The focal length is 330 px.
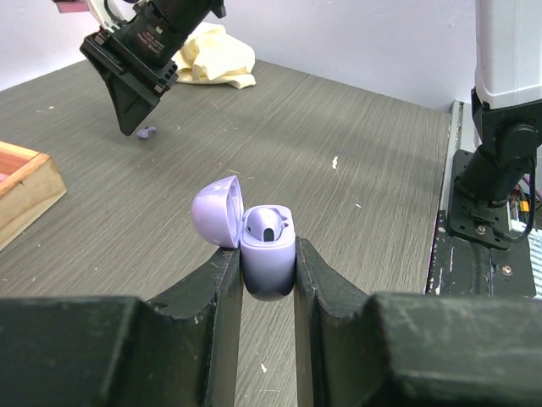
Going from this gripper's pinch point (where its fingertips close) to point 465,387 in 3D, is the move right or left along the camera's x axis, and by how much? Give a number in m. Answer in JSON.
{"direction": "right", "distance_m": 0.019}

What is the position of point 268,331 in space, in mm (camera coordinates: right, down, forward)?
(-2, 112, 293)

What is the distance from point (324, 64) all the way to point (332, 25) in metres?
0.080

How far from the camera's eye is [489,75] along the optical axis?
33.4 cm

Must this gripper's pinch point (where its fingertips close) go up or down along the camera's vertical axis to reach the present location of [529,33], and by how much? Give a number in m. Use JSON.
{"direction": "up", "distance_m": 0.175}

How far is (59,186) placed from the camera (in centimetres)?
37.8

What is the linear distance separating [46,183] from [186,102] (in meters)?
0.284

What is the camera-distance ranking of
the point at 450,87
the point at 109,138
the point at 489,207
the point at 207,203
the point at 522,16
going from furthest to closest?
the point at 450,87, the point at 109,138, the point at 489,207, the point at 522,16, the point at 207,203

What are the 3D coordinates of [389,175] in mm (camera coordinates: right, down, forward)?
(171, -41, 475)

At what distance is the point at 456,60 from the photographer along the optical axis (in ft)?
2.088

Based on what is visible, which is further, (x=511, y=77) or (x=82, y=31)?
(x=82, y=31)

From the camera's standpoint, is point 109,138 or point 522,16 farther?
point 109,138

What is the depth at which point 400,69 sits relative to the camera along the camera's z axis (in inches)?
26.88

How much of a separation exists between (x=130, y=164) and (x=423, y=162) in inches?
16.79

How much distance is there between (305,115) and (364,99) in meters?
0.150

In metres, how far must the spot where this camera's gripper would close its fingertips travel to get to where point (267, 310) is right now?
0.178

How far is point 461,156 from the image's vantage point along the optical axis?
1.673ft

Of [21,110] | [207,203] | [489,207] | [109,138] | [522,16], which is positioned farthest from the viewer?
[21,110]

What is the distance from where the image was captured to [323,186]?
0.443 meters

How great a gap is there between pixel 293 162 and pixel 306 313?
0.402 meters

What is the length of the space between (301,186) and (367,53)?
417 mm

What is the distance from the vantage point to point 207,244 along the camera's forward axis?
357mm

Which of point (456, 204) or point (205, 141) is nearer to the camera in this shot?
point (456, 204)

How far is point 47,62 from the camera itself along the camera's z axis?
62.5 cm

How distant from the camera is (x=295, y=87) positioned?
658mm

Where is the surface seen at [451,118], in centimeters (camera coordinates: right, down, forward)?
(34.2, -16.3, 62.2)

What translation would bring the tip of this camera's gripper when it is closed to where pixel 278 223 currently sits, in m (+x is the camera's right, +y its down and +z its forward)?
(0.005, -0.010, -0.030)
